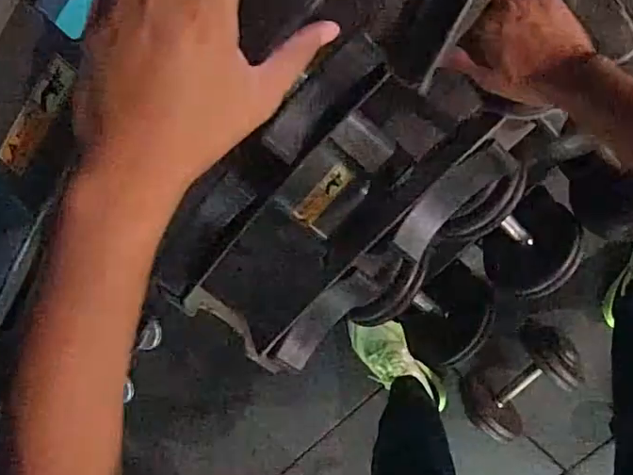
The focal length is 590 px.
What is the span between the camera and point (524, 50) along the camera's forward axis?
441 mm

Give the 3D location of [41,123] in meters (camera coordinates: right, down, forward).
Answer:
(-0.182, -0.078, 0.347)

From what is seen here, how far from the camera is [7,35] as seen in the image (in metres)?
0.33

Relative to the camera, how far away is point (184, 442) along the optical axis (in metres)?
1.50

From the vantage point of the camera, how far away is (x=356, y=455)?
54.17 inches

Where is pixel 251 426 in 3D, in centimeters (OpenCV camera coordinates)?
(-17.9, 47.6, 144.1)

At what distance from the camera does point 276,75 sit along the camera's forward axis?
29.7 cm

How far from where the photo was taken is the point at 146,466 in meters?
1.56

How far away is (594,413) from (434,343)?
21.22 inches

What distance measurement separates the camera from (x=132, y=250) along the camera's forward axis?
0.881 feet

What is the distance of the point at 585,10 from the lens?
46.5cm

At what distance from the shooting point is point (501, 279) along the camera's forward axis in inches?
39.47

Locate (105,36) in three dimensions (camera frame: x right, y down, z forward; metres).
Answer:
(-0.103, -0.096, 0.254)
